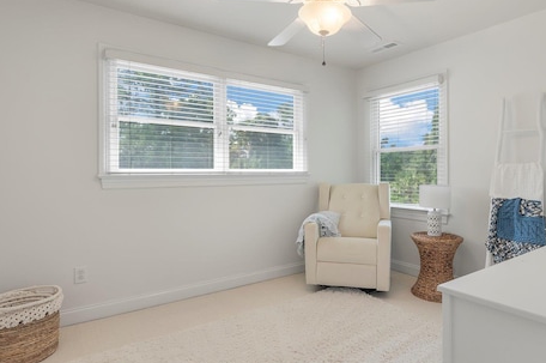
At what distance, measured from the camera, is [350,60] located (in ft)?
12.8

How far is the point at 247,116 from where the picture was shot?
3.55 m

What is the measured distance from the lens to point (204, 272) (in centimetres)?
328

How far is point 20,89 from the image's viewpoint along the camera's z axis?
255 centimetres

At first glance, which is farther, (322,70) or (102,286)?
(322,70)

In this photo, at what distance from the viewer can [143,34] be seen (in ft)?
9.75

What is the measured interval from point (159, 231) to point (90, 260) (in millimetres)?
541

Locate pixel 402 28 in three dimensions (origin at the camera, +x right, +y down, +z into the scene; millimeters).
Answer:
(1174, -1379, 2959)

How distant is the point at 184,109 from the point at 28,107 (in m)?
1.12

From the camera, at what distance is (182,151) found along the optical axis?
10.5ft

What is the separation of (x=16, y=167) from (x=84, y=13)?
125 cm

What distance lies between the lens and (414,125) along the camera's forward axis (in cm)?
366

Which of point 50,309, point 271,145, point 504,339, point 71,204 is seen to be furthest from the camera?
point 271,145

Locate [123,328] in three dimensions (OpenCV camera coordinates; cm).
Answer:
(-107, 107, 264)

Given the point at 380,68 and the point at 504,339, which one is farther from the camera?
the point at 380,68

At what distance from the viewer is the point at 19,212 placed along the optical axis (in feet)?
8.43

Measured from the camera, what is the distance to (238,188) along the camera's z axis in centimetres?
346

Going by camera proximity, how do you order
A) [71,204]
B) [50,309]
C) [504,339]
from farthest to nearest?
[71,204]
[50,309]
[504,339]

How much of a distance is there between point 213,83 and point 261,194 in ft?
3.94

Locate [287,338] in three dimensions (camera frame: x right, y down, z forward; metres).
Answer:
(0.11, 1.05, 2.33)

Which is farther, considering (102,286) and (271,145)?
(271,145)

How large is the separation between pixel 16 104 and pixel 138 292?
167 cm

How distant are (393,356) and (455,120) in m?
2.29
